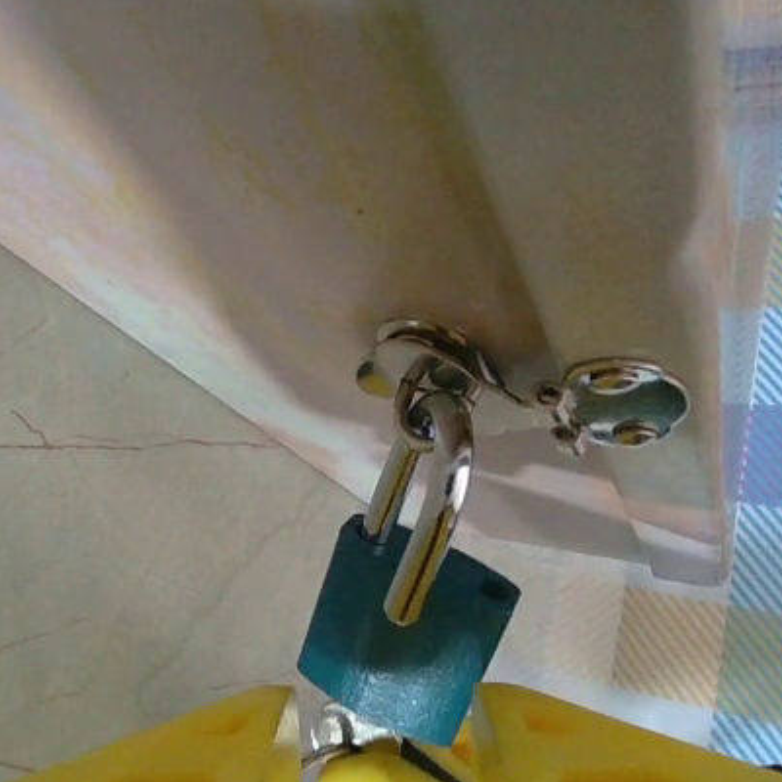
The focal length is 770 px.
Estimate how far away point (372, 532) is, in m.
0.10
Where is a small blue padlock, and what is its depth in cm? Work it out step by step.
Position in the image: (409, 618)
Opposite edges: (342, 526), (515, 605)
Span in pixels = sqrt((515 - 342)**2 + (605 - 526)**2) = 190 px
Physical span ~ 2.5 cm
Depth = focal length * physical span / span in pixels = 770 * 2.5 / 190 = 10.1 cm
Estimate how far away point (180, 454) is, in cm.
13.3
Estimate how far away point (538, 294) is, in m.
0.06
